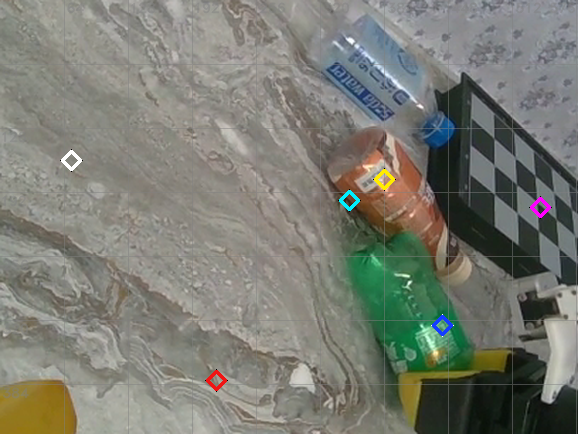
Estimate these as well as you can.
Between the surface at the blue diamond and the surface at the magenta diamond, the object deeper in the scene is the surface at the magenta diamond.
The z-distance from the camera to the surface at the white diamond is 34 centimetres.
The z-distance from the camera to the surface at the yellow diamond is 42 centimetres.
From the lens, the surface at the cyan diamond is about 47 centimetres away.
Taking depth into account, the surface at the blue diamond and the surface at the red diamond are 16 centimetres apart.
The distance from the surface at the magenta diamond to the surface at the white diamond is 49 centimetres.
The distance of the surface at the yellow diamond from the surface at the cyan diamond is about 5 centimetres.
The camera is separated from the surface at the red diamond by 34 centimetres.
